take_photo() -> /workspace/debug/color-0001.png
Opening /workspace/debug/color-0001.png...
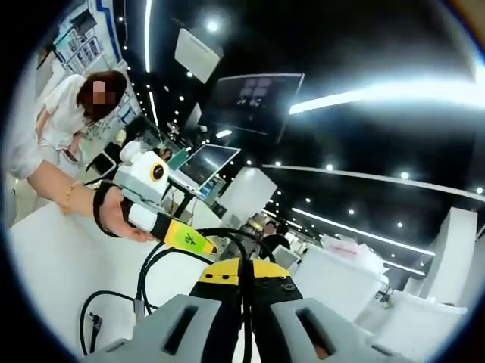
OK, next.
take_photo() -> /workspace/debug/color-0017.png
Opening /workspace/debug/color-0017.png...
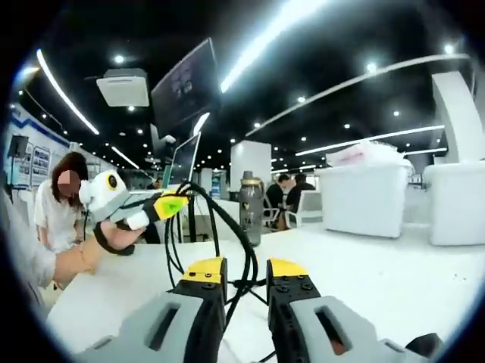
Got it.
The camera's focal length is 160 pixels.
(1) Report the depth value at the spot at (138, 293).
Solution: 0.6ft.
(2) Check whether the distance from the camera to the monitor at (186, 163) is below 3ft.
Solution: Yes.
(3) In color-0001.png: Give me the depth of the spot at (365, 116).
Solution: 5.9ft.
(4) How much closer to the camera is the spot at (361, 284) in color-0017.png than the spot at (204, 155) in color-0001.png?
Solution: 2.0ft.
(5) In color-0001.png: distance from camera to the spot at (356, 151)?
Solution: 8.1ft.
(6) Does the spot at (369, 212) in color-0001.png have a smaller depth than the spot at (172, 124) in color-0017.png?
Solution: No.
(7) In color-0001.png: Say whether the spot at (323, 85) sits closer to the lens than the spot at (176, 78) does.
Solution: Yes.
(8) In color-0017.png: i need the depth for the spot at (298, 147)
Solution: 18.7ft.
